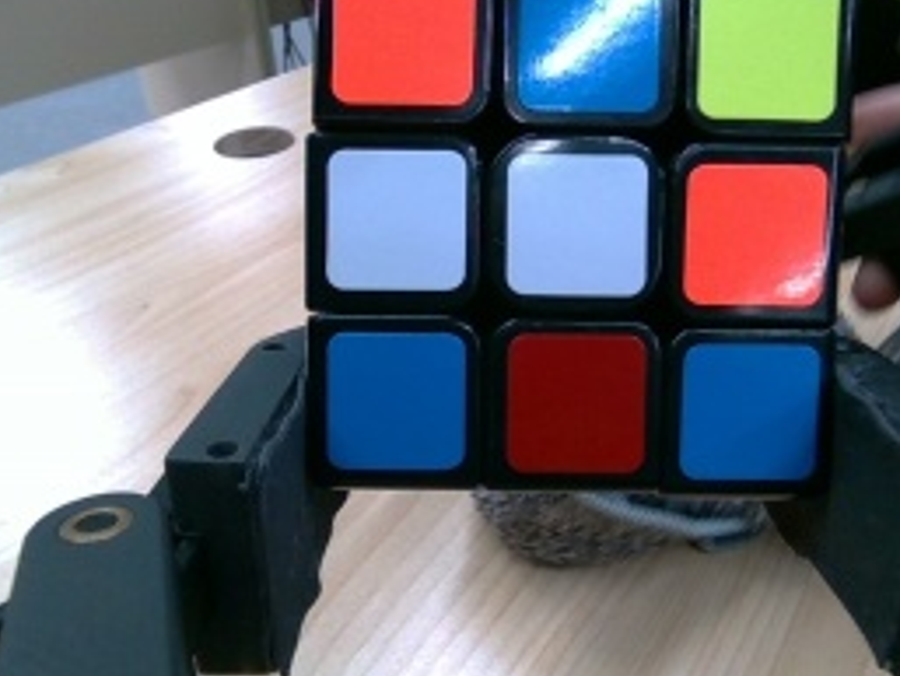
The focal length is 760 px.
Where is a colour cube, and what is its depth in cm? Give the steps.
Pixel: (583, 110)
Edges: (311, 215), (836, 229)
Size in the image = √((836 - 311)² + (229 - 215)²) = 525 px
Physical size ≈ 5.9 cm
Depth = focal length × physical size / size in the image = 760 × 5.9 / 525 = 8.5 cm
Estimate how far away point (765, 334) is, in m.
0.086
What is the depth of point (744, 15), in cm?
8.2
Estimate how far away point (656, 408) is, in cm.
8.7
